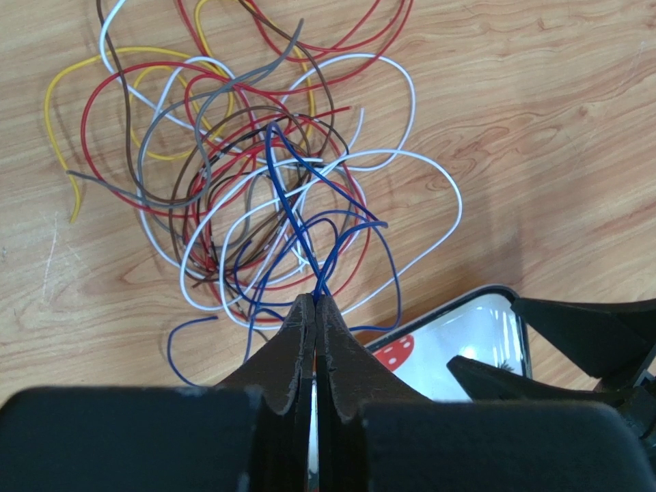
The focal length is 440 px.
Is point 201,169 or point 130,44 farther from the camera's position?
point 201,169

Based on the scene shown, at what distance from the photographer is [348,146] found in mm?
286

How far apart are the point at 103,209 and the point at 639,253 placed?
481mm

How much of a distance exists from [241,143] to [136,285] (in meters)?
0.10

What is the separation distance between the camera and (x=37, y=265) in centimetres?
22.7

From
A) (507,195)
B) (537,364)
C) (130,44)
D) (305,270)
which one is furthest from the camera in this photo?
(537,364)

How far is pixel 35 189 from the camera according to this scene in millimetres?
218

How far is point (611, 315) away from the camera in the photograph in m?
0.30

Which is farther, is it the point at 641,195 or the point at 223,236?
the point at 641,195

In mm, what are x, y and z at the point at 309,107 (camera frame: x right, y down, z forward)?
(-11, -83, 268)

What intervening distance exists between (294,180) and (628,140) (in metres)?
0.32

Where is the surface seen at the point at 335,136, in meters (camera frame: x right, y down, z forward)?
(0.004, -0.069, 0.279)

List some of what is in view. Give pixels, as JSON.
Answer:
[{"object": "blue cable", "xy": [292, 216]}]

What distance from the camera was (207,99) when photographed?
9.54 inches

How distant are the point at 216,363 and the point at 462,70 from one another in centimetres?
25.8

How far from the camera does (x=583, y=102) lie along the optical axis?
36.3cm

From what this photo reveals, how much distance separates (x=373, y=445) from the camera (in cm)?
3.1

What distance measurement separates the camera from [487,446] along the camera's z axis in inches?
1.19
